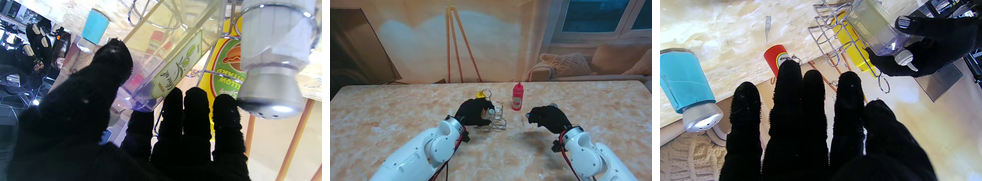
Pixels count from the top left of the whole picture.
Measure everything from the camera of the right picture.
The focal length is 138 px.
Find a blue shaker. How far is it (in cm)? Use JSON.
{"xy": [687, 85], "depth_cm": 14.5}
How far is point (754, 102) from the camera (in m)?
0.094
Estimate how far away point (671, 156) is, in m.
0.289
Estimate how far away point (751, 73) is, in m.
0.335
